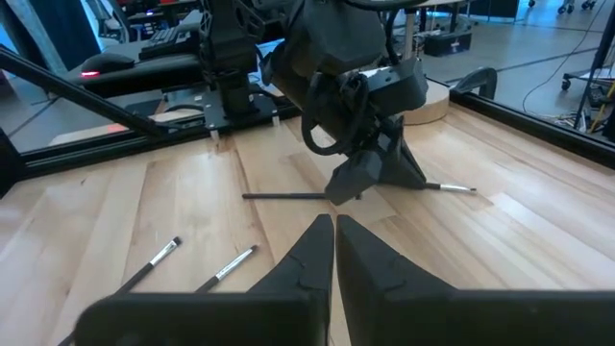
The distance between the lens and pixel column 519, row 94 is 2617 mm.
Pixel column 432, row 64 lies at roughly 3479 mm from the camera.
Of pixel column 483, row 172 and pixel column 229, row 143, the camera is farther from pixel column 229, row 143.
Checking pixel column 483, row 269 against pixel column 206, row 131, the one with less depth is pixel column 483, row 269.
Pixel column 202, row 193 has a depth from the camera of 392 mm.
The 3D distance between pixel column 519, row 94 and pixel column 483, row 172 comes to 2842 mm.
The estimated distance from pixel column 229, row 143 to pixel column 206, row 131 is 55 mm.
